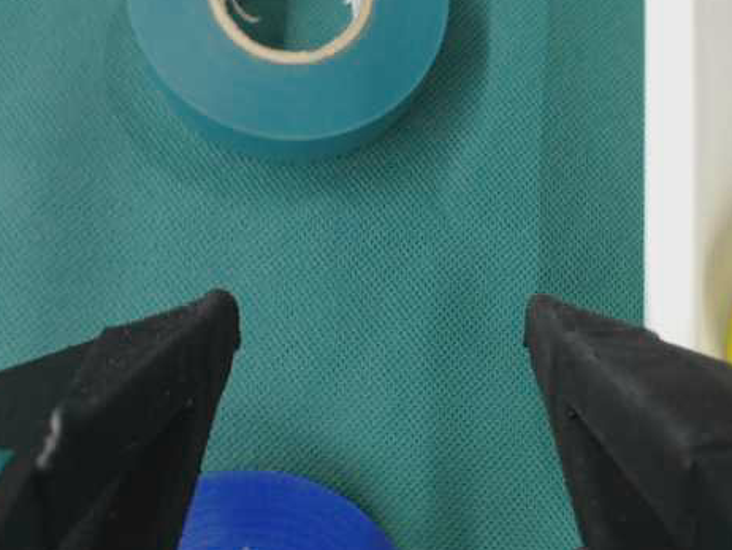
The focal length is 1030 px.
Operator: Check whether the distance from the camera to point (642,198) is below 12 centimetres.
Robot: No
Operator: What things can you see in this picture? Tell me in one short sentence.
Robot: There are two dark gripper fingers, a teal roll of tape, a blue round object, and part of a white-edged object on a green textured surface.
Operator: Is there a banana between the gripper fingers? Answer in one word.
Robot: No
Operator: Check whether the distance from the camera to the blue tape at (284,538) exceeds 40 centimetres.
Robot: No
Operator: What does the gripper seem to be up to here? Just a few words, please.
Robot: Possibly picking up tape rolls
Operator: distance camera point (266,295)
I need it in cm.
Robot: ~23.7 centimetres
